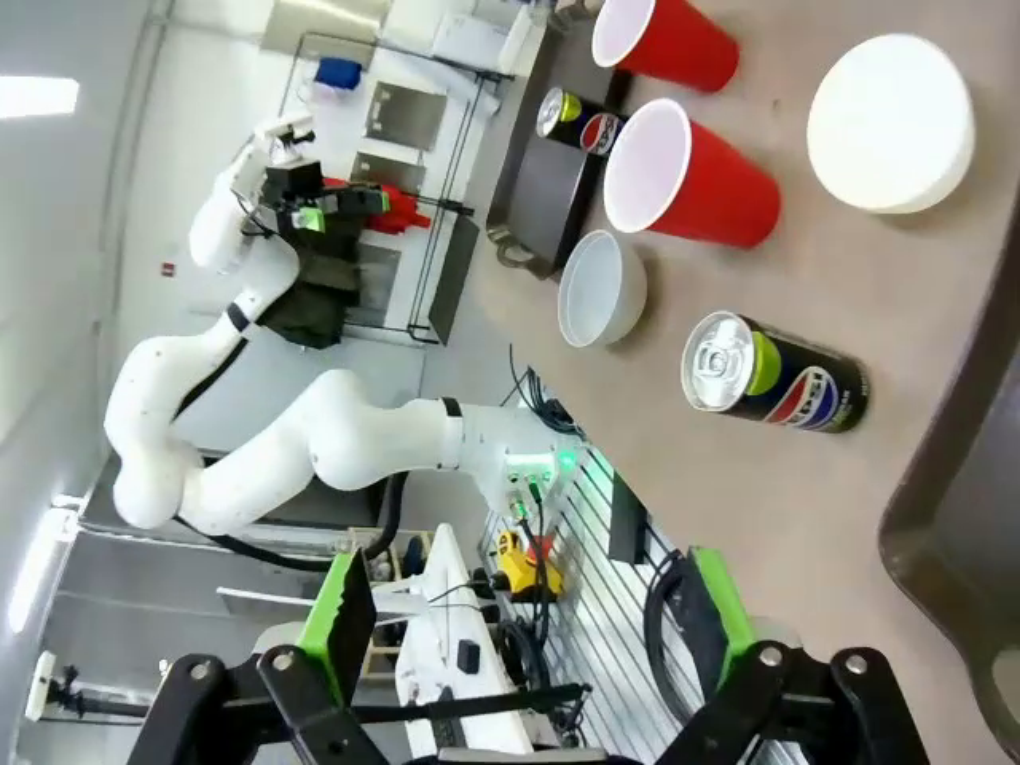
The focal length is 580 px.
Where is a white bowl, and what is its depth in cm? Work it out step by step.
Position in the image: (590, 287)
Endpoints: (602, 231), (602, 345)
Size in pixels = 345 - 231 = 114 px
Physical size: about 11.0 cm
Distance from the camera = focal length * physical size / size in pixels = 580 * 11.0 / 114 = 56.0 cm
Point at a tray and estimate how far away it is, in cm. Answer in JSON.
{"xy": [547, 182], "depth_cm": 76.0}
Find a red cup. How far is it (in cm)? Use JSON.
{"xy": [657, 39], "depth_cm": 38.6}
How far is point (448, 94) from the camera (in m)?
3.483
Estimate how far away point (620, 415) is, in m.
0.548
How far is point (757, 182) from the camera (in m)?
0.368
